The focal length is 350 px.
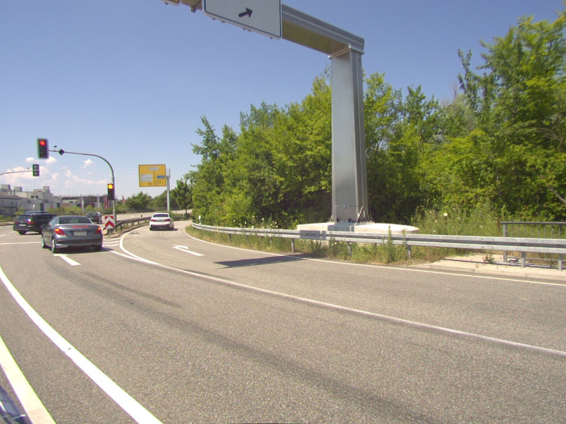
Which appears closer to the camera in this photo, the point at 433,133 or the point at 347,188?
the point at 347,188

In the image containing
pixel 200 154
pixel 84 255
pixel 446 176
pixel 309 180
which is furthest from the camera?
pixel 200 154

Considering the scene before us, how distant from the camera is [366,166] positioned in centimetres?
1390

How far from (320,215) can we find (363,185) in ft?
19.4

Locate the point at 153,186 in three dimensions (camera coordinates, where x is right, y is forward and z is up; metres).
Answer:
(-20.93, 56.26, 4.05)

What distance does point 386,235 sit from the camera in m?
10.4

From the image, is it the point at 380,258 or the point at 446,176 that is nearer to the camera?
the point at 380,258

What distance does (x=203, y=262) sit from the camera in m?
10.6

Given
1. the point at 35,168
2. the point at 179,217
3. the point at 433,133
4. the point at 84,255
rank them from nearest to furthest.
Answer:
the point at 84,255 < the point at 433,133 < the point at 35,168 < the point at 179,217

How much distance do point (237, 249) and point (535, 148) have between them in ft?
39.6

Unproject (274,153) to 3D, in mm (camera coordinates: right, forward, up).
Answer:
(-413, 17206, 2788)

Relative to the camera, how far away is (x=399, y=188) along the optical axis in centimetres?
1787

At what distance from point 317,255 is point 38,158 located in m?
22.1

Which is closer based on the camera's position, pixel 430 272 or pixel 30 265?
pixel 430 272

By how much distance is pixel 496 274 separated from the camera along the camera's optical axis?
26.0 ft

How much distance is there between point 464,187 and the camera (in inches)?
554

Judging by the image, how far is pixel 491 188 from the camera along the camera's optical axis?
13953 mm

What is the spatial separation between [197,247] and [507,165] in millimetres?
12778

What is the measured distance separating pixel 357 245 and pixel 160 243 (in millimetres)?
10715

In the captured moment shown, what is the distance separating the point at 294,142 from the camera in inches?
662

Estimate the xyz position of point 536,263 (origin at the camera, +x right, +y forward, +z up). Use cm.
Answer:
(595, 854, -118)

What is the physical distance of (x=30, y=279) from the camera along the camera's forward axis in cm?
783

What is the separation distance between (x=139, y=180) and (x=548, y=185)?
5405 cm
